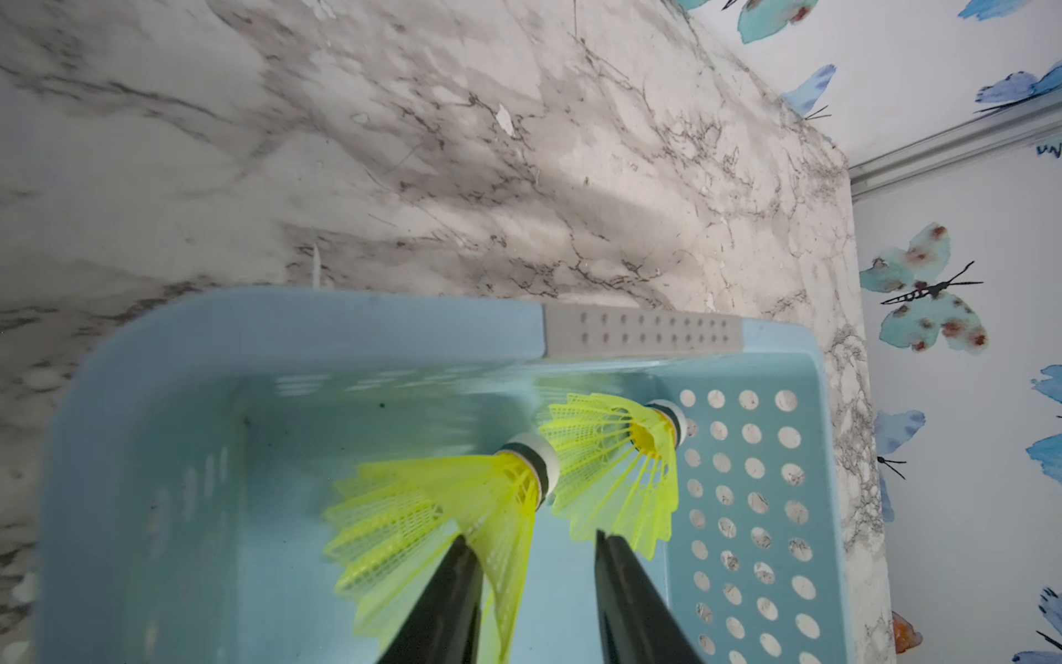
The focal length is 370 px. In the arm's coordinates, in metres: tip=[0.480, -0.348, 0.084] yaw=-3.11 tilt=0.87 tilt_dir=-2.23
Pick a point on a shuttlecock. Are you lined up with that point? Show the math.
Shuttlecock: pixel (614, 439)
Spot straight below the gripper: (507, 534)
Error right in the picture ~ 0.080 m
Error up in the picture ~ 0.018 m
Picture right, in the arm's axes = (cos(yaw), sin(yaw)) = (cos(-3.11), sin(-3.11)) = (-1.000, -0.032)
Picture up, in the arm's axes = (-sin(yaw), cos(yaw)) = (0.032, -1.000)
Move = error right * picture right + error up * picture up = 0.080 * (-1.000, -0.032) + 0.018 * (0.032, -1.000) = (-0.079, -0.021) m
Target = tip + move = (0.480, -0.348) + (-0.079, -0.021) = (0.401, -0.369) m
Distance to move = sqrt((-0.079)**2 + (-0.021)**2) = 0.082 m
Lined up (within 0.02 m)? 0.082 >= 0.02, so no
